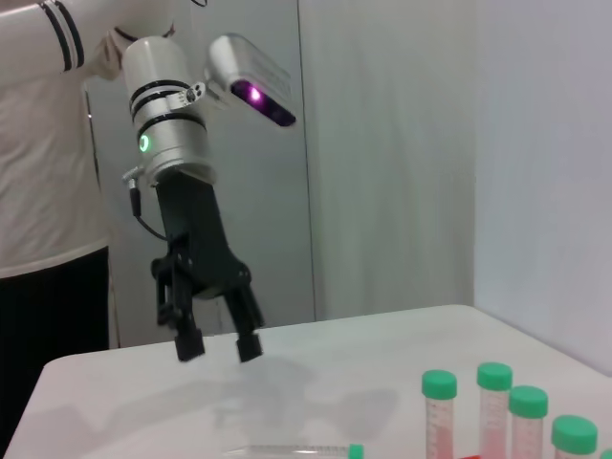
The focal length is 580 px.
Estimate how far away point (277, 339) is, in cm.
81.9
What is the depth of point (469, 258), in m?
1.082
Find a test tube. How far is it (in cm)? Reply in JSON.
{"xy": [528, 401], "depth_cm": 34.2}
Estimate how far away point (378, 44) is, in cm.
135.8
